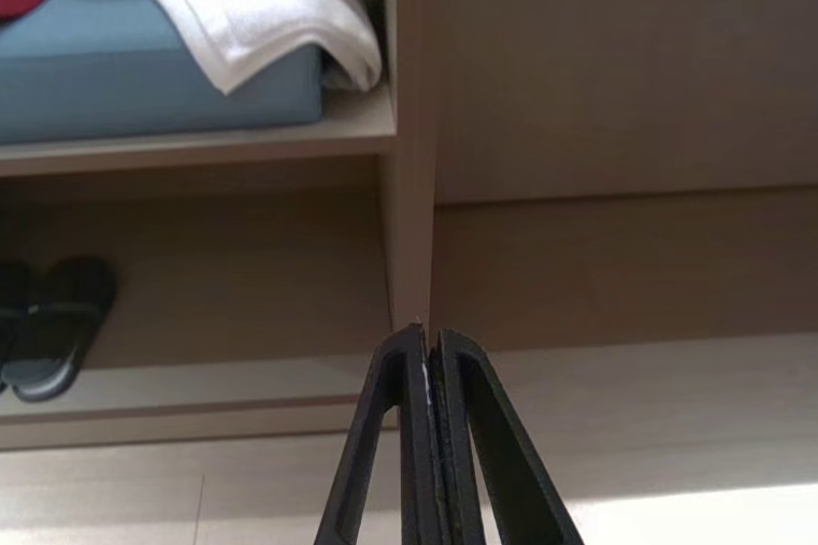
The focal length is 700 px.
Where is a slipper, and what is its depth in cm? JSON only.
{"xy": [75, 291], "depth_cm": 101.2}
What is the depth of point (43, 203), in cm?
121.4
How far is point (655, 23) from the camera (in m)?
1.091
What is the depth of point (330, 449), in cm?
93.1
